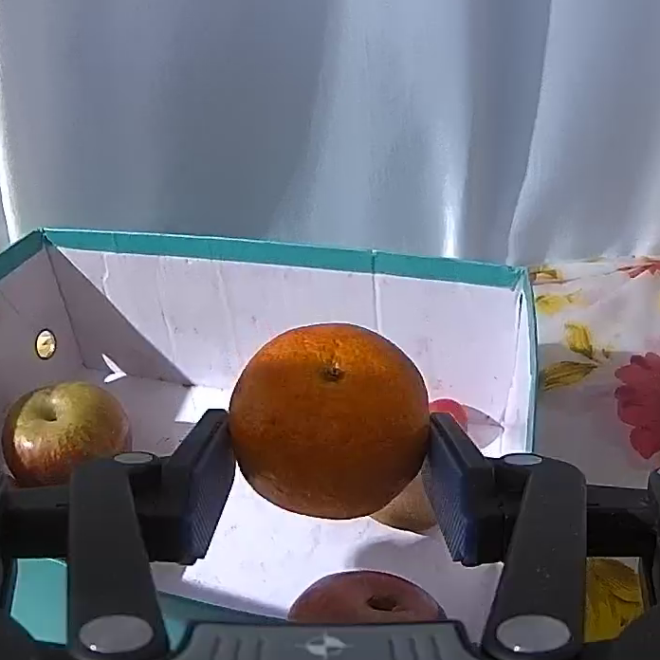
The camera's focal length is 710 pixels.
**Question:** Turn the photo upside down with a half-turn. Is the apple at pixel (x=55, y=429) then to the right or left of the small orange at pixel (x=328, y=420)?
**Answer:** Right

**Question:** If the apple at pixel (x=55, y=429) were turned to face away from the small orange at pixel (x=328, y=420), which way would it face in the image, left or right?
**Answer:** Left

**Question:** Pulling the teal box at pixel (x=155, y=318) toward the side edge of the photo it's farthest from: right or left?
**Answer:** Right

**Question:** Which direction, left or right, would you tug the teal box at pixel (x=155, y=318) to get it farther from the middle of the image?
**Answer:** Left

